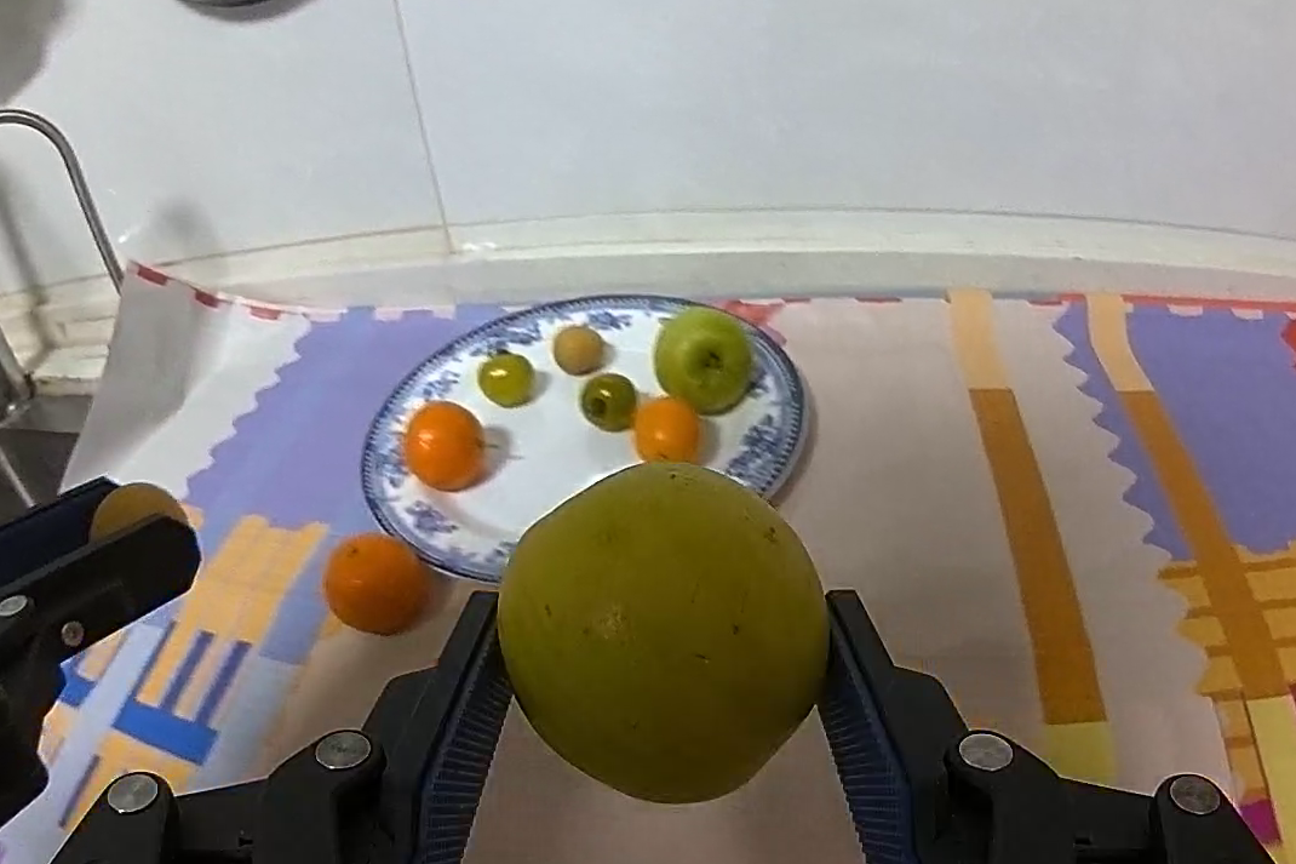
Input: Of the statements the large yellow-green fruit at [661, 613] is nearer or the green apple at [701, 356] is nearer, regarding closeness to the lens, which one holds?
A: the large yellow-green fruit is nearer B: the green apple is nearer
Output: A
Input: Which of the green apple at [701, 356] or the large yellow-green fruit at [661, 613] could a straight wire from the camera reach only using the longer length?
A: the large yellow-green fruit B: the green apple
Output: B
